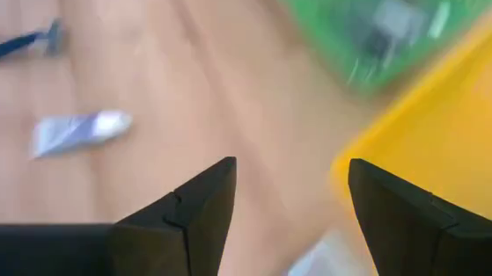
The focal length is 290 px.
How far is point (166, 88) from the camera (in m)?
0.26
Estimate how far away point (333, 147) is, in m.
0.22
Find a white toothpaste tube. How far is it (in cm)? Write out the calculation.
Pixel: (65, 132)
Edge pixels: (76, 115), (83, 145)
Size in pixels = √((83 - 76)² + (145 - 115)²) = 31 px
Real size ≈ 2.9 cm
Distance from the camera = focal length × real size / size in pixels = 290 × 2.9 / 31 = 27.1 cm
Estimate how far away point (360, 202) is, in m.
0.09
